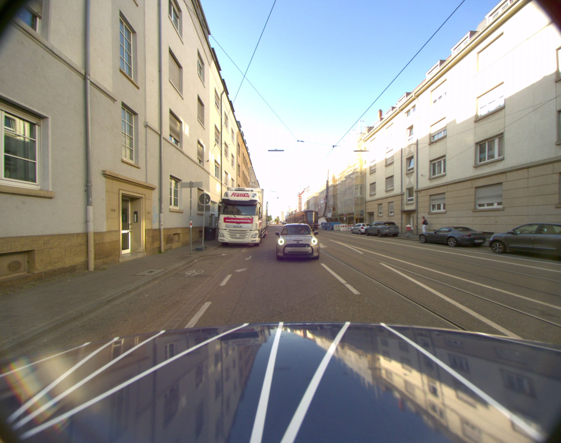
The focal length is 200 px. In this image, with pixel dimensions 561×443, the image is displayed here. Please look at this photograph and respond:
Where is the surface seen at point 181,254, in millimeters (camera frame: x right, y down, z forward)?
(-4734, 1480, 9340)

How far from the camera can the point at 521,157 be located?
11.7m

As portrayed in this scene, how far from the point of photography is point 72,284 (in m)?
4.93

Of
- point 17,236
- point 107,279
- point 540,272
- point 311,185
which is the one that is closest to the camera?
point 17,236

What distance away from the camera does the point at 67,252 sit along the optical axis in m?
5.01

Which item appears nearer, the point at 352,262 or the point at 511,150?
the point at 352,262

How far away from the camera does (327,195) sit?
147 ft

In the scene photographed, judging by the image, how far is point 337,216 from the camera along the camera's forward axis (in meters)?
44.9

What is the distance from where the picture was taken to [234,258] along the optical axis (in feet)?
29.7

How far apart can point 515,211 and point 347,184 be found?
74.5ft

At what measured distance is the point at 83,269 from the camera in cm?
544

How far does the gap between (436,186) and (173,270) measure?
21.2m

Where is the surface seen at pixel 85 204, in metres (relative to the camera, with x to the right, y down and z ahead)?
(-5.41, -0.54, 5.44)

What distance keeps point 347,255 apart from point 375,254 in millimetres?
1451

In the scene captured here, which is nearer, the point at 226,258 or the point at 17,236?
the point at 17,236

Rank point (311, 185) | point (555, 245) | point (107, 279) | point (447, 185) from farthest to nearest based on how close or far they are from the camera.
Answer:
point (311, 185) → point (447, 185) → point (555, 245) → point (107, 279)

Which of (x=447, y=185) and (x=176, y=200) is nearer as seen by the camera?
(x=176, y=200)

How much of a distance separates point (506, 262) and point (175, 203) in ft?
51.8

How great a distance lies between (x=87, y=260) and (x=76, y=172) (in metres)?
2.41

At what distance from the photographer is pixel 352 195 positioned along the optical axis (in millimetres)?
32056

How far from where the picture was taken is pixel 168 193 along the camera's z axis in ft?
32.5

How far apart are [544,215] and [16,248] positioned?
20814 millimetres

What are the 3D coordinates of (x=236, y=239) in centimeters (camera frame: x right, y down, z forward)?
(-266, 94, 1151)
